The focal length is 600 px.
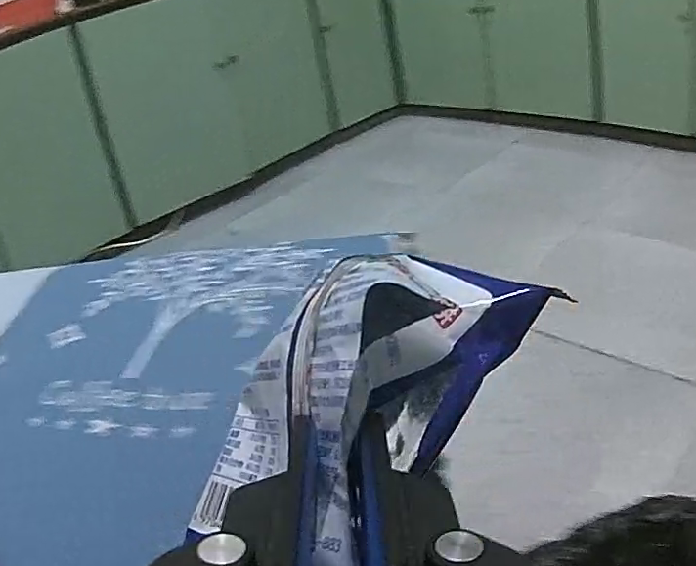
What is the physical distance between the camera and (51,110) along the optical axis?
5.061 ft

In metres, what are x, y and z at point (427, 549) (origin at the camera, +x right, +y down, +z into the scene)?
(0.012, 0.038, 0.080)

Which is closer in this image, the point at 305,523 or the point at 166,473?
the point at 305,523

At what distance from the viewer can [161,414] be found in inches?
13.39

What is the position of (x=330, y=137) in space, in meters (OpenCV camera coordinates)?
(-0.068, -0.592, 2.407)

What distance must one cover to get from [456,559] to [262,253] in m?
0.430

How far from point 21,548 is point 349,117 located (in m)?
2.310

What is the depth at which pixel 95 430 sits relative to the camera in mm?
336

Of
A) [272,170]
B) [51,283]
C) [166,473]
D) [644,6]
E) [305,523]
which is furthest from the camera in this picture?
[272,170]

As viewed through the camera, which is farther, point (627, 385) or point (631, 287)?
point (631, 287)

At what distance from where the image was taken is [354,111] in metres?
2.425

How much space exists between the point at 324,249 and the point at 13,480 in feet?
0.946

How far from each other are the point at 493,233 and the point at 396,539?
1.534 meters

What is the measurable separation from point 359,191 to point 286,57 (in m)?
0.600

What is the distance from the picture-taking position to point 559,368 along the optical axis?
1066mm

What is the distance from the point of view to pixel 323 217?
184.2 centimetres

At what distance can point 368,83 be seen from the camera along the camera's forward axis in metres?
2.441

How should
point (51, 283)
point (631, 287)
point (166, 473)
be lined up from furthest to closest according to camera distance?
point (631, 287) → point (51, 283) → point (166, 473)

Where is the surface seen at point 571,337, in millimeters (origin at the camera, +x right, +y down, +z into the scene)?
(443, 109, 1137)

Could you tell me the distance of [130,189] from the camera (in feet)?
5.907

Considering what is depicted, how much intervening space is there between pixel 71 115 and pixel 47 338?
139.7 centimetres

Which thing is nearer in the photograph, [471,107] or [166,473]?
[166,473]

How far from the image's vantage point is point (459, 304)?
5.15 inches
